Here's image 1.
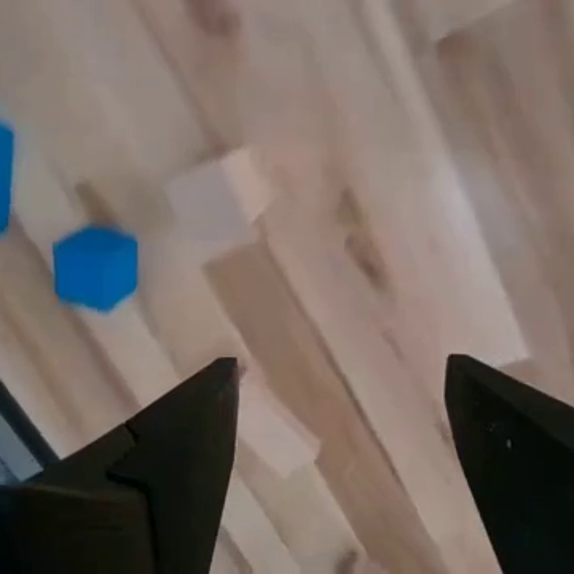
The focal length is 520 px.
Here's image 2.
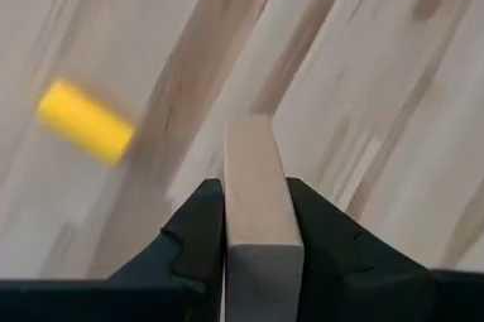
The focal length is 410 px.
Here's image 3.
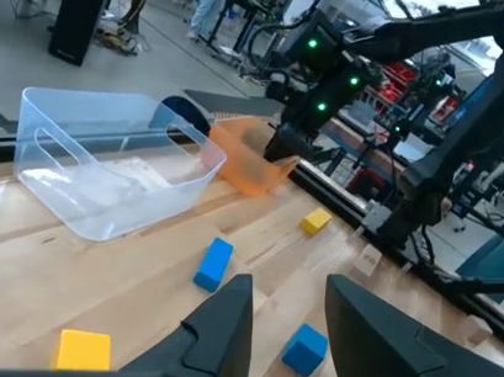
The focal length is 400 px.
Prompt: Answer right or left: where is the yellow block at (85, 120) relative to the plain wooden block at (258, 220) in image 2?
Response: left

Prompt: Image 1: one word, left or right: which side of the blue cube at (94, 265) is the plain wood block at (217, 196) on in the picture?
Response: right

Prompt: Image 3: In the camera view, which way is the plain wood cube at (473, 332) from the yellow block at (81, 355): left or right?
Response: right

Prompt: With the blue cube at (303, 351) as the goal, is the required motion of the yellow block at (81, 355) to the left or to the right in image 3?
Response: right

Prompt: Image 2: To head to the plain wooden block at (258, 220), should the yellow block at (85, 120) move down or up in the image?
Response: down

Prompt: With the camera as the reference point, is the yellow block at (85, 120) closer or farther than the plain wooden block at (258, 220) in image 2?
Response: farther

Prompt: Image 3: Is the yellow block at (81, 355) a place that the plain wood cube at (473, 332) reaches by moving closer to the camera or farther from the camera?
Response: closer

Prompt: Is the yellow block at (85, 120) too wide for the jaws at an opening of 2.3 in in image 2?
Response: no

